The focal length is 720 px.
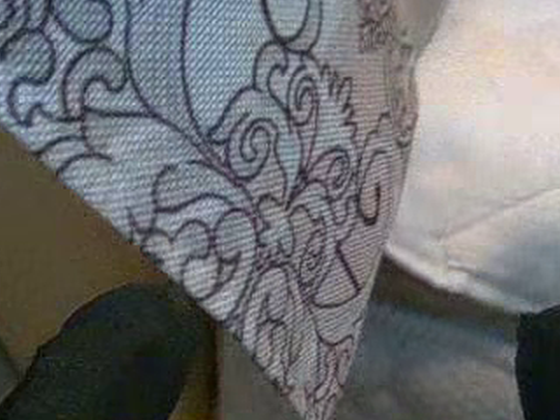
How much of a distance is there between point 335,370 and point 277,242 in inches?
2.45

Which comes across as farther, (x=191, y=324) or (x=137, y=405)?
(x=191, y=324)

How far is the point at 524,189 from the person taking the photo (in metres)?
0.328

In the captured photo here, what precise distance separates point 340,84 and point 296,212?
42 mm

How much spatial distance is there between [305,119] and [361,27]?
0.154 ft

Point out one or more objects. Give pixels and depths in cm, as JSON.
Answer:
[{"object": "pillow", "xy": [228, 62], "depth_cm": 16.2}]

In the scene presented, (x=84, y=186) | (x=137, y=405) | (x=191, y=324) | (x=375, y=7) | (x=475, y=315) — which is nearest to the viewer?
(x=137, y=405)

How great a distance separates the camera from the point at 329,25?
7.93 inches

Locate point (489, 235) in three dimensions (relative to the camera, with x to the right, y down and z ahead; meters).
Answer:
(0.095, 0.012, 0.323)

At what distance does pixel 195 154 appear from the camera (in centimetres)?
15.4

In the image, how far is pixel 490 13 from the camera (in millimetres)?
379

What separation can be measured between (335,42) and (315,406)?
109 millimetres

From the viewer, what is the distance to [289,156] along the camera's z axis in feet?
0.613

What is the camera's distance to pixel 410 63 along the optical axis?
0.955ft

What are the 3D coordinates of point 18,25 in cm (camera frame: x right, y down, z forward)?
(-4.3, -3.0, 12.1)

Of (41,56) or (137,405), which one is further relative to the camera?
(41,56)

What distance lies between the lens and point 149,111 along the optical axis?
14.3 centimetres

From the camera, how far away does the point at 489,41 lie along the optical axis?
0.366m
